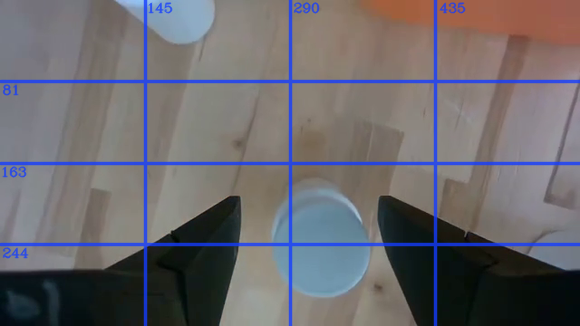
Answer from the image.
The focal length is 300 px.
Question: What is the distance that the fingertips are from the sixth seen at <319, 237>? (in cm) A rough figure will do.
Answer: 1cm

